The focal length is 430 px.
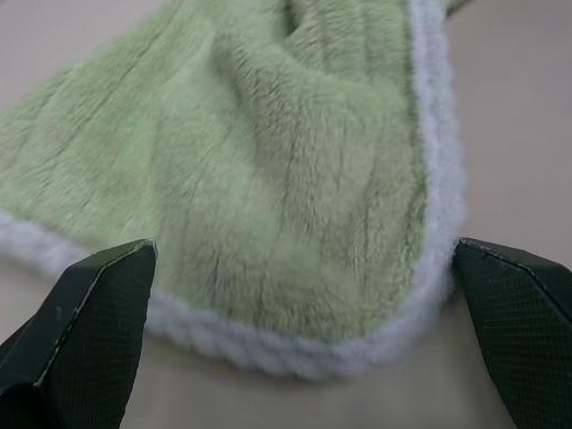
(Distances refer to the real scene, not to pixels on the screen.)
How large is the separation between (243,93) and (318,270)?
0.05 metres

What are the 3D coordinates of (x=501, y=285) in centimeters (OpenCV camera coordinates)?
(4.0, 1.3, 8.1)

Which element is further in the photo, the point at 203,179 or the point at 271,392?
the point at 203,179

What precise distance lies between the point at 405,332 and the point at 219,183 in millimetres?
57

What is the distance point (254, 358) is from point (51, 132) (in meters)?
0.10

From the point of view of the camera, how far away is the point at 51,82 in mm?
142

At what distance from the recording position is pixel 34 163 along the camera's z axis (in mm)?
123

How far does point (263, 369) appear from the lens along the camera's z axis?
91mm

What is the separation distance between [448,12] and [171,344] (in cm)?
12.0

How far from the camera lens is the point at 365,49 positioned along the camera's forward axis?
11.4 cm

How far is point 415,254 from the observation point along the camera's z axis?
9.3 centimetres

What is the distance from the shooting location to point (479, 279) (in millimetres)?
86

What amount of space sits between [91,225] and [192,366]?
1.82 inches

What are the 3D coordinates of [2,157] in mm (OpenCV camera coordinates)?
(-84, -17, 122)

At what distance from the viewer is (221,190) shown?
0.357 ft

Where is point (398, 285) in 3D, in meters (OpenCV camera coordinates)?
(0.024, 0.015, 0.092)

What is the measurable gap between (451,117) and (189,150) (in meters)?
0.07

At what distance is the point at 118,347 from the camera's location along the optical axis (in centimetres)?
7.5

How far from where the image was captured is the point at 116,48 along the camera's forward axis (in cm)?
15.0

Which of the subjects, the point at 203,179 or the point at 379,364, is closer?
the point at 379,364
